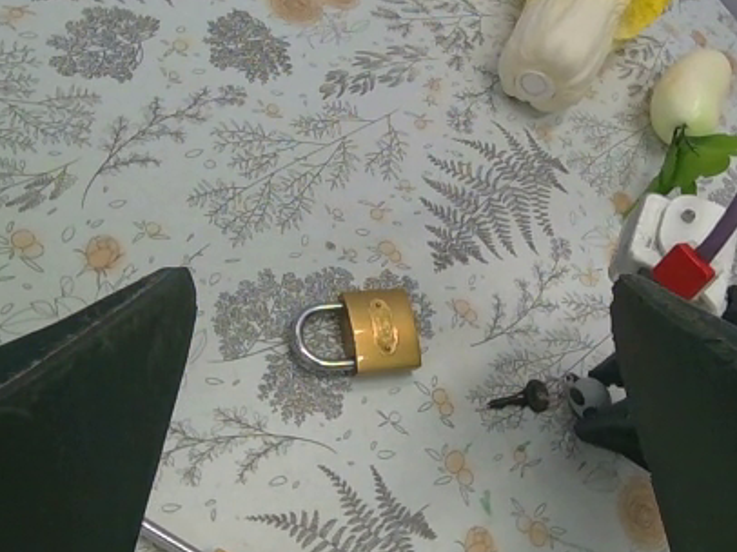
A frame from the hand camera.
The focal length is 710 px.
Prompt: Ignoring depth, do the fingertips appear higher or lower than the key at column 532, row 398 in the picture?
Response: Higher

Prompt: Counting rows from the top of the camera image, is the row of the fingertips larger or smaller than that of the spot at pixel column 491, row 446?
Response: Smaller

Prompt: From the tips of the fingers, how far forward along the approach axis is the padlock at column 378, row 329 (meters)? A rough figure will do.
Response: About 0.12 m

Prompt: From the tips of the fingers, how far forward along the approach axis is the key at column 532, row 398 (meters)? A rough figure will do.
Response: About 0.10 m

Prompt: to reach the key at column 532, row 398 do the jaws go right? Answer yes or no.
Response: Yes

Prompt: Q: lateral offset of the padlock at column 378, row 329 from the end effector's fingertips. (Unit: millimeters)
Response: Left 15 mm

